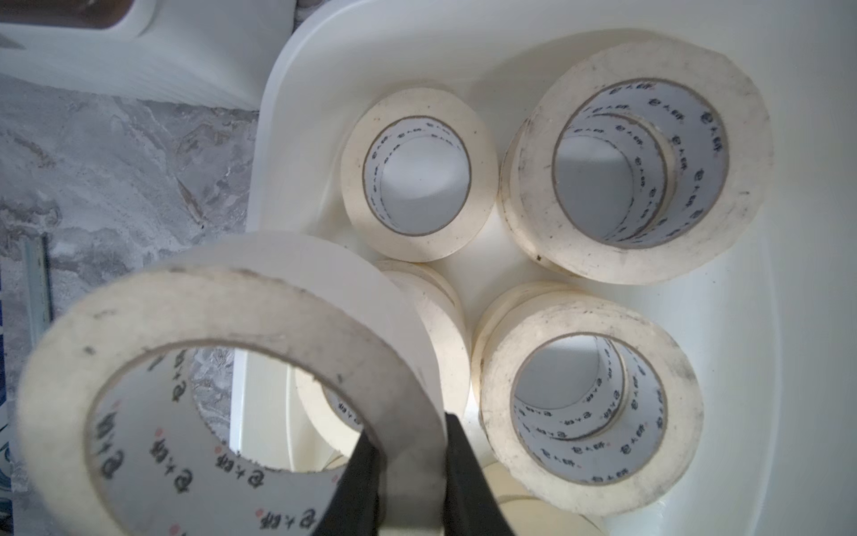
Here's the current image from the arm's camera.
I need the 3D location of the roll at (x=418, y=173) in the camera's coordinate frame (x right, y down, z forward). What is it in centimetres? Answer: 0.2, -7.1, 25.8
